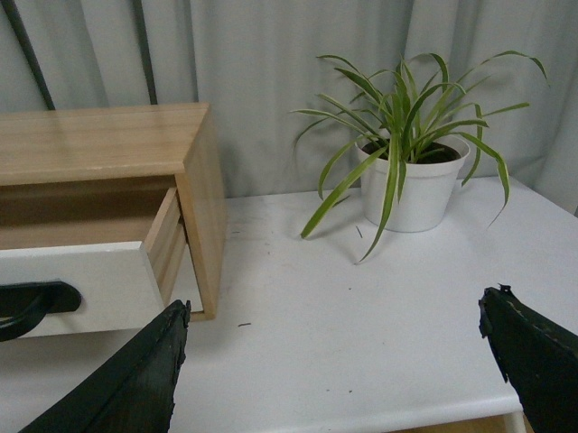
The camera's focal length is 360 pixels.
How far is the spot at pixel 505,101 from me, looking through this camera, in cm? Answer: 65.7 centimetres from the camera.
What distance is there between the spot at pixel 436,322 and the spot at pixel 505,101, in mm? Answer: About 465 millimetres.
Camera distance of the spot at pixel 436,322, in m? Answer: 0.434 metres, roughly.
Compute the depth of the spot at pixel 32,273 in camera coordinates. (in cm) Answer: About 24.6 centimetres.
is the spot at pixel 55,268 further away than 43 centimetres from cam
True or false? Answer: false
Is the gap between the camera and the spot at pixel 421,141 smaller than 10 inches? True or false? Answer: false
